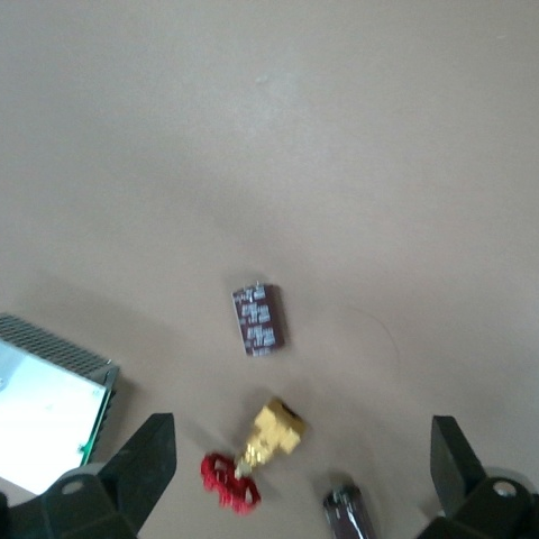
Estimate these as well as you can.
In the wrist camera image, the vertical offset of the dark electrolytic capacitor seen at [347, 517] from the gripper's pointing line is 124 millimeters down.
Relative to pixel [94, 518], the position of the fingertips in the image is higher.
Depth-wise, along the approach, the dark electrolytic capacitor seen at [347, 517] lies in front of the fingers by 136 millimeters.
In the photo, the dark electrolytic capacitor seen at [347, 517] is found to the right of the gripper.
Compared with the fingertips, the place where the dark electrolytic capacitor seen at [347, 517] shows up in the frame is lower.
